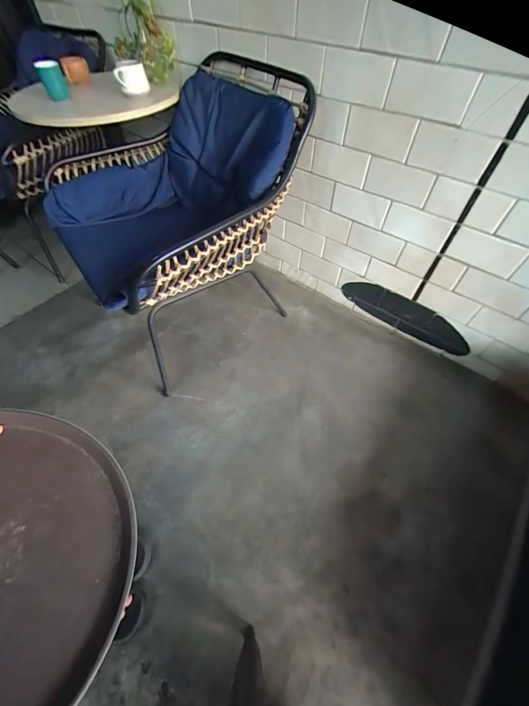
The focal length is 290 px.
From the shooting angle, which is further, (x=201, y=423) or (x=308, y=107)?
(x=201, y=423)

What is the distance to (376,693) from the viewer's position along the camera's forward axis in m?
0.613

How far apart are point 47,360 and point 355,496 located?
1.187 m

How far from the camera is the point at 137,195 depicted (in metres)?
1.006

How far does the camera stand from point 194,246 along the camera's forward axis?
696mm

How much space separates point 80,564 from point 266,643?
23.33 inches

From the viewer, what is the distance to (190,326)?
1213 mm

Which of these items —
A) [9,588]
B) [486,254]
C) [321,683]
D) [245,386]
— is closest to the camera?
[9,588]

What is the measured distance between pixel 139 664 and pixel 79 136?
161.7 centimetres

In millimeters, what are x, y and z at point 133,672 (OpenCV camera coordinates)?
(-287, 703, 639)

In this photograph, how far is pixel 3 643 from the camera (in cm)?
27.3

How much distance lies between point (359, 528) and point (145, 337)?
3.248ft

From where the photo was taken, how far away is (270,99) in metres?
0.725

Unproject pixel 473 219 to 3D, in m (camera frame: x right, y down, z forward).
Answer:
(0.547, -0.348, 0.760)

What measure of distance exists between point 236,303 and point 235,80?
729 millimetres

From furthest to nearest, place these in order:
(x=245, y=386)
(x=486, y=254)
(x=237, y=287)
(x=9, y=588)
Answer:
(x=237, y=287)
(x=245, y=386)
(x=486, y=254)
(x=9, y=588)

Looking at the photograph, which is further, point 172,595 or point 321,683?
point 172,595

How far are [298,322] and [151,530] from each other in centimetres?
86.2

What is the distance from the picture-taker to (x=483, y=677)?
0.586m

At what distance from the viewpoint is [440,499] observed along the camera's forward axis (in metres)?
0.802

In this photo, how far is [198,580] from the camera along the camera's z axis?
2.410 ft

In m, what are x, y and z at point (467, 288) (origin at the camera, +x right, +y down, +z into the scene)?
(0.619, -0.197, 0.887)

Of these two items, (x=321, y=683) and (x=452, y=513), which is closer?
(x=321, y=683)
